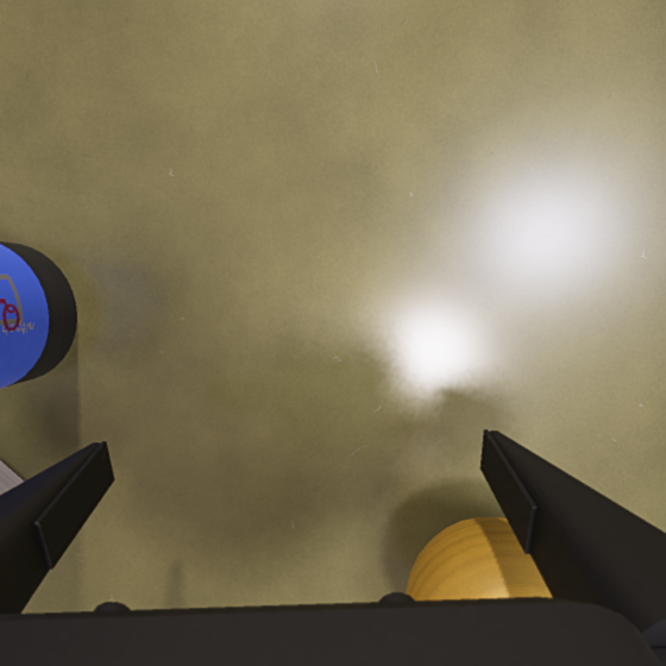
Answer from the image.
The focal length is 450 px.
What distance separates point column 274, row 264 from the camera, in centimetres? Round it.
Approximately 16 centimetres.
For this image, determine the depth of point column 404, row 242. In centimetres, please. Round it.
Close to 15 centimetres.
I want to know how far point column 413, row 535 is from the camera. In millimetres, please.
Somewhere near 162 millimetres.
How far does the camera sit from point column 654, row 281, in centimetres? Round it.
That's 15 centimetres.
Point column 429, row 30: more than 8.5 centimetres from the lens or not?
Yep.
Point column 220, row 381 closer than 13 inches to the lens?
Yep.
